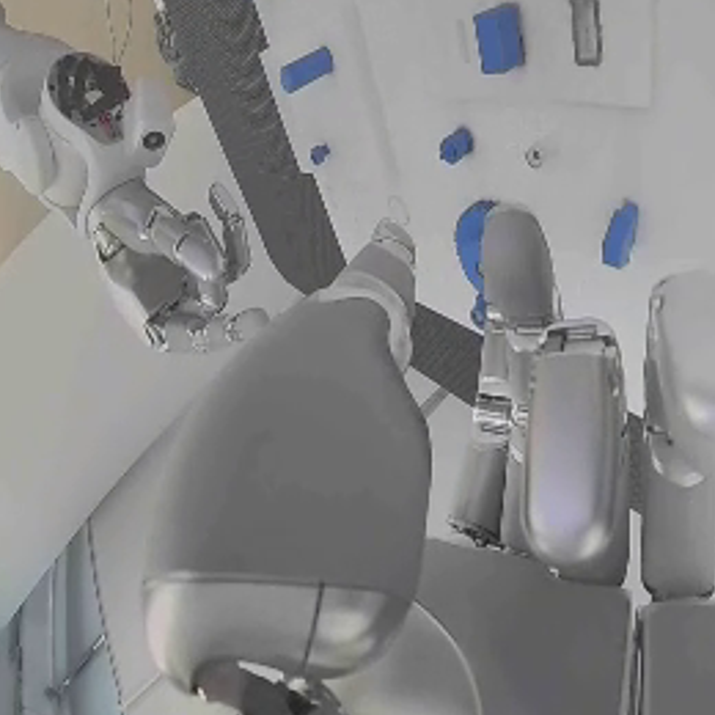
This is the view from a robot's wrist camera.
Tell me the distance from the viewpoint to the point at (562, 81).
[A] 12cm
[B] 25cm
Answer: [A]
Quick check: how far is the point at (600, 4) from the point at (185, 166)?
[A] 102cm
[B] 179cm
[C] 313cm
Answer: [B]
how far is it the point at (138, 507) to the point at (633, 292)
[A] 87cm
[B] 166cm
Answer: [B]
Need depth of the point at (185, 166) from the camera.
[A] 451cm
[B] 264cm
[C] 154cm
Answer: [C]
